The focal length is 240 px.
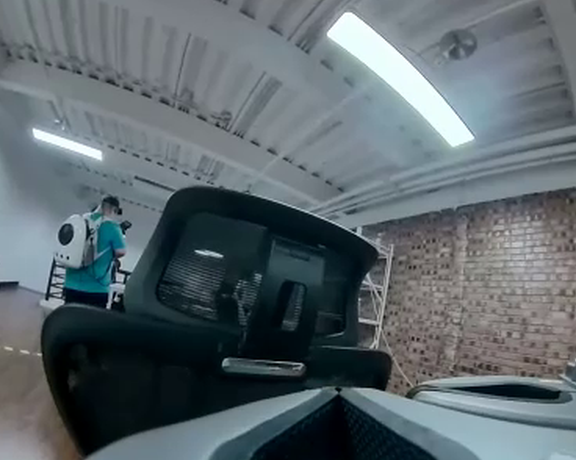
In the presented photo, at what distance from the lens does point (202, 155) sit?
414.4 centimetres

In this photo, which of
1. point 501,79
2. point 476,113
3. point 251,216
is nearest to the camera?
point 251,216

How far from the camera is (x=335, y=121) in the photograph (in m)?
2.645

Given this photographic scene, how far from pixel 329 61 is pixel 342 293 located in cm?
227.7

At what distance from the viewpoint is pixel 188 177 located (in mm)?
5061

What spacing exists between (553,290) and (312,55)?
2.898 metres

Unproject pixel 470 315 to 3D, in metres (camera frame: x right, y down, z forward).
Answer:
(1.725, 0.772, 1.720)

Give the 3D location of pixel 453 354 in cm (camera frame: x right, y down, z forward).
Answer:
(157.0, 117.5, 170.3)

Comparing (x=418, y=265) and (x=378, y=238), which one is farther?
(x=378, y=238)

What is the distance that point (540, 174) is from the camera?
4.972ft

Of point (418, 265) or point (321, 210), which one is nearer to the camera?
point (418, 265)

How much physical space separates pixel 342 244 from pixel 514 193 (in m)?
2.600

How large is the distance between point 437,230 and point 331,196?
6.515 feet

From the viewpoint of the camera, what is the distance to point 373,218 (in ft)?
11.498

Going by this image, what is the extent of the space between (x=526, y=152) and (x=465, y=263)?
4.105 ft

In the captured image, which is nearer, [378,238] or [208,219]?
[208,219]

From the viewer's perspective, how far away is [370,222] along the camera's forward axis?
3515 millimetres

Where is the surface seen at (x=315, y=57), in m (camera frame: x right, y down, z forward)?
(0.177, -1.547, 1.934)

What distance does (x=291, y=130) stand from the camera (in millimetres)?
2992

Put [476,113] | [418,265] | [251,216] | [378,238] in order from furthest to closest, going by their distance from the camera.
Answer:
1. [378,238]
2. [418,265]
3. [476,113]
4. [251,216]

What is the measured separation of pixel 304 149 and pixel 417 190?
63.81 inches

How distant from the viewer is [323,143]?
3.081 m

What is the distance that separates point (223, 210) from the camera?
0.269m
